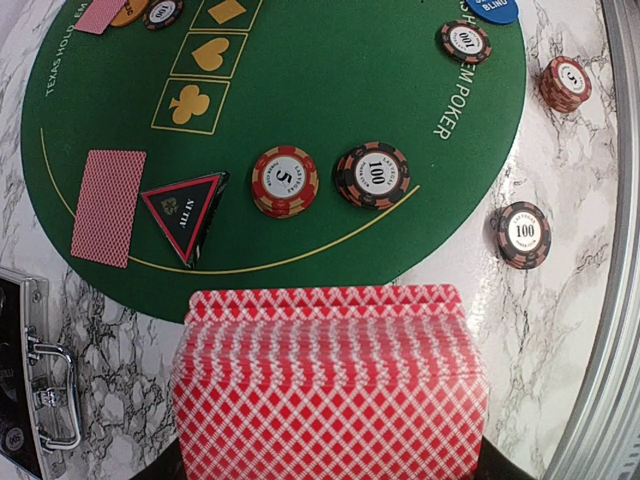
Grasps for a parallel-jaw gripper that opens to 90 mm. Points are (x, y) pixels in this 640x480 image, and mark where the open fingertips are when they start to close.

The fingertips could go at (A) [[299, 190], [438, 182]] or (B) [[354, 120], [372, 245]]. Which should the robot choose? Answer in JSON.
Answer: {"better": "B", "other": "blocked"}

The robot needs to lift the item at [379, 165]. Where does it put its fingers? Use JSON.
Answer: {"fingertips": [[367, 235], [370, 125]]}

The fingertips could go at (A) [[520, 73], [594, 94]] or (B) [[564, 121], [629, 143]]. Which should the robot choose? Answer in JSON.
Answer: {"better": "A", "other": "slips"}

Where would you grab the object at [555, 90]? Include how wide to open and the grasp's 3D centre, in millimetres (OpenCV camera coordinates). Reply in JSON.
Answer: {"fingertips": [[535, 56], [584, 119]], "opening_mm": 62, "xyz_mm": [184, -125, 201]}

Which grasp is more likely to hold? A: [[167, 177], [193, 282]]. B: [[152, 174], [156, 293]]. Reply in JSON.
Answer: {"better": "A", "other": "slips"}

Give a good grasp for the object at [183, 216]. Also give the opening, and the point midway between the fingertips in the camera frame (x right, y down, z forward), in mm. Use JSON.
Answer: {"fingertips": [[176, 165], [200, 290]], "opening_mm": 89, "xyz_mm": [-94, -14, 216]}

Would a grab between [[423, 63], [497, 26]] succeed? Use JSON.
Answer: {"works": true}

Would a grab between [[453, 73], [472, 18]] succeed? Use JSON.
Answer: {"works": true}

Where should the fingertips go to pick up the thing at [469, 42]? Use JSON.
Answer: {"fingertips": [[447, 81], [478, 12]]}

